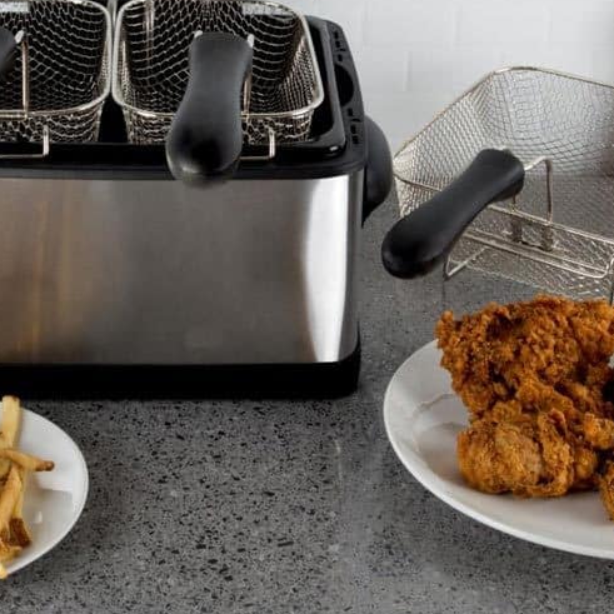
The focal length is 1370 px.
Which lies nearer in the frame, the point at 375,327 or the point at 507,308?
the point at 507,308

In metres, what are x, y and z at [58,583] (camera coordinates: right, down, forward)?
(-0.17, 0.19, 0.93)

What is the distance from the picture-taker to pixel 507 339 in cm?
103

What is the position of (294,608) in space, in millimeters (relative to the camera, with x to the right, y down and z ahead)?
(-8, 200, 917)

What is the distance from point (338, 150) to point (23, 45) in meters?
0.29

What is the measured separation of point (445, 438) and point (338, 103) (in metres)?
0.28

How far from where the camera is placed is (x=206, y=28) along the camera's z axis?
124cm

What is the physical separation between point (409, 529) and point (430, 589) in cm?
7

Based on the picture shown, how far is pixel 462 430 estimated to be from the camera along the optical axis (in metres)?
1.04

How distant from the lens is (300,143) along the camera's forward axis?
1.04m

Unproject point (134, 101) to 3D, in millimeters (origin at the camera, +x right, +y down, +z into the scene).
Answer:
(-148, -176, 1183)

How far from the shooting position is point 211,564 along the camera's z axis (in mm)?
955

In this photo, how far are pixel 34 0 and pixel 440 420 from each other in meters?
0.51

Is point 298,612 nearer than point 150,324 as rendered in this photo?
Yes

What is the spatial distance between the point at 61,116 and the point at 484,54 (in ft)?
2.14

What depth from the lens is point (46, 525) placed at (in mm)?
953

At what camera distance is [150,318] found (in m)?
1.09

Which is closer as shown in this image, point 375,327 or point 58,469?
point 58,469

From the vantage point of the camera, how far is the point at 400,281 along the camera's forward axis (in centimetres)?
135

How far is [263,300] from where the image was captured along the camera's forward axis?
1.08m

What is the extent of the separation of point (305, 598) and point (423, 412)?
201 mm
